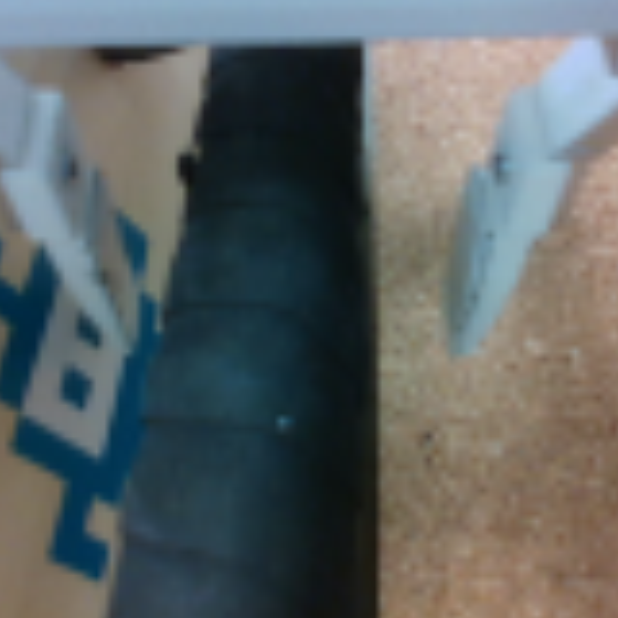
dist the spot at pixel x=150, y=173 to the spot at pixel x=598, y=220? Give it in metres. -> 0.153
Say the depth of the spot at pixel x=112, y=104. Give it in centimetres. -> 22.2
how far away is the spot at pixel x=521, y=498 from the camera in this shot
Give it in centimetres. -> 24.0
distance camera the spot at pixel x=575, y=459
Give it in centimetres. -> 23.9
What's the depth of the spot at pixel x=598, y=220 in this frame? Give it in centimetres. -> 28.0
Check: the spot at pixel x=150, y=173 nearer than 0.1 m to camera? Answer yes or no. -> no
